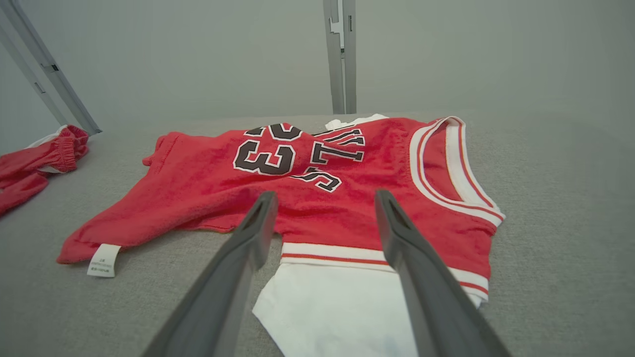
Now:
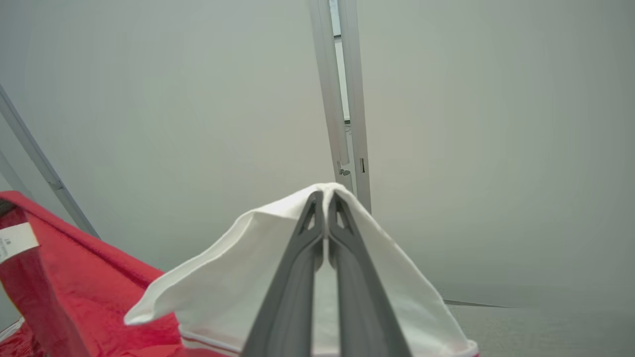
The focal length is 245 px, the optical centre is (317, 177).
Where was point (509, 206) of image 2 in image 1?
[472, 57]
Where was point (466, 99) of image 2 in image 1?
out of view
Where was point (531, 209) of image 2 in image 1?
[488, 59]
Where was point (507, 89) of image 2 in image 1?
out of view
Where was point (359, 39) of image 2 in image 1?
out of view
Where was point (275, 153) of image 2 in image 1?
[276, 14]
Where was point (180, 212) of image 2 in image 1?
[185, 89]
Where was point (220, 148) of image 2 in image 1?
[224, 12]
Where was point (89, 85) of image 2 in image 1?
out of view
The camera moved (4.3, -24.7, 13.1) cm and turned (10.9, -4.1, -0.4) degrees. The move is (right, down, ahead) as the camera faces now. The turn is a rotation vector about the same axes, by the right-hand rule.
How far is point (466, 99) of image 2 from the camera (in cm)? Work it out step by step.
Match in image 1: out of view, so can't triangulate
Depth ≈ 44.1 cm
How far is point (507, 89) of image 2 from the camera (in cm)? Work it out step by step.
Match in image 1: out of view, so can't triangulate
Depth ≈ 41.8 cm
